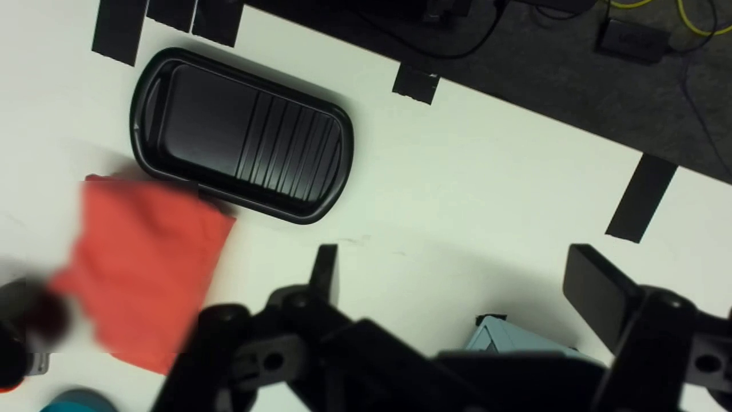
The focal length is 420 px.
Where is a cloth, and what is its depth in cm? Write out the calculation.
Pixel: (135, 275)
Opposite edges: (75, 245), (204, 295)
Size in pixels = sqrt((204 - 75)^2 + (295 - 245)^2) = 138 px
Physical size ≈ 16.4 cm
Depth = focal length * physical size / size in pixels = 420 * 16.4 / 138 = 49.9 cm
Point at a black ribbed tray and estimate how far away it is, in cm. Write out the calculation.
Pixel: (235, 133)
Opposite edges: (132, 101), (348, 173)
Size in pixels = sqrt((348 - 132)^2 + (173 - 101)^2) = 228 px
Physical size ≈ 25.6 cm
Depth = focal length * physical size / size in pixels = 420 * 25.6 / 228 = 47.2 cm
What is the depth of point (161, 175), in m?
0.499
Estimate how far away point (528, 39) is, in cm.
122.0
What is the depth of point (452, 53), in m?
1.228
